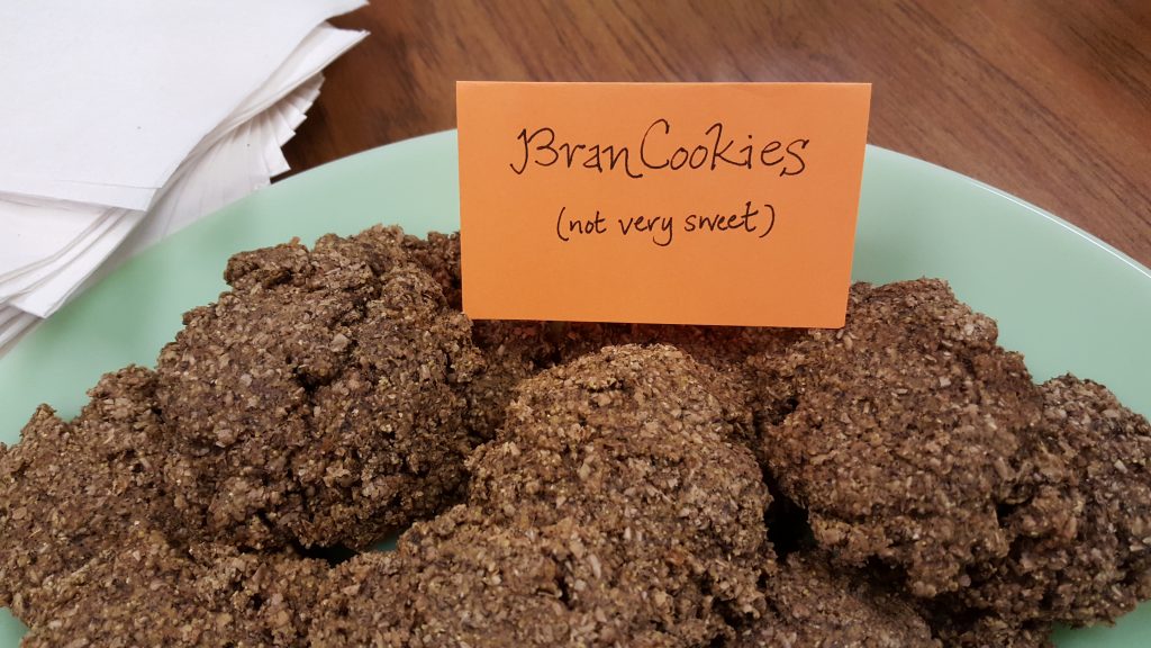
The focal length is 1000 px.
The orange card at (660,199) is at a depth of 22.0 centimeters.
Of the spot at (981,452) and the spot at (292,230), the one nearer the lens is the spot at (981,452).
The spot at (586,379) is at a depth of 20.4 centimeters.
The image puts the spot at (1059,313) at a depth of 24.3 centimeters.
The spot at (1059,313) lies at a distance from the orange card at (660,199) of about 10.5 centimeters.
A straight line from the spot at (586,379) to the spot at (981,452) would be 7.7 centimeters long.
